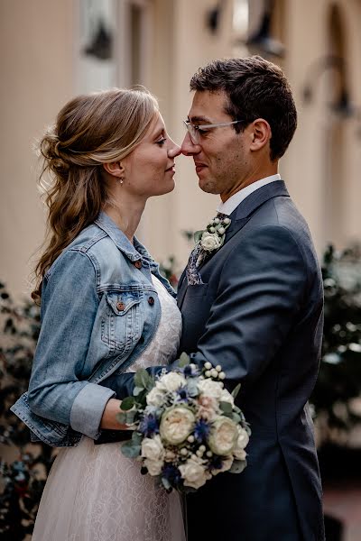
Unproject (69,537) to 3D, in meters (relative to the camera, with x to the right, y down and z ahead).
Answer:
(-0.35, 0.84, 2.65)

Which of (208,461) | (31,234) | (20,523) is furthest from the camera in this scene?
(31,234)

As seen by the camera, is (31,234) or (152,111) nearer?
(152,111)

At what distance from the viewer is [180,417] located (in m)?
2.27

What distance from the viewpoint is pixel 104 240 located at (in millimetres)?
2775

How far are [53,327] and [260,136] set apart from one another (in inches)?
36.7

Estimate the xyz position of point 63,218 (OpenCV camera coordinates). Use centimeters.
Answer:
(-40, -18, 287)

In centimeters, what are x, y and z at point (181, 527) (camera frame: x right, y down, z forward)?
(0, 85, 278)

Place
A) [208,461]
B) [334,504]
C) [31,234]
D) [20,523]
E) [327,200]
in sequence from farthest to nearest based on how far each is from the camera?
[327,200] > [334,504] > [31,234] > [20,523] > [208,461]

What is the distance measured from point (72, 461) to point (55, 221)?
0.81 metres

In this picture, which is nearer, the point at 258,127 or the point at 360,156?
the point at 258,127

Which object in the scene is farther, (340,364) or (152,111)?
(340,364)

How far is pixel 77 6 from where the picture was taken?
5.46 metres

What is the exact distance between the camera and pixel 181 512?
9.21 feet

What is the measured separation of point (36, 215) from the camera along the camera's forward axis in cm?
505

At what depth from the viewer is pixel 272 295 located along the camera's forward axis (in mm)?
2508

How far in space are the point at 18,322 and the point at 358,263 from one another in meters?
2.67

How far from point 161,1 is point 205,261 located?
14.2ft

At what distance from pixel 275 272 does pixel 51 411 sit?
0.81 meters

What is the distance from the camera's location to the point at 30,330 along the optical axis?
4.22m

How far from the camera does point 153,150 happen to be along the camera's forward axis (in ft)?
9.69

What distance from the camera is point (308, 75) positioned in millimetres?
9188

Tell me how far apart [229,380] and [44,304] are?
683 mm
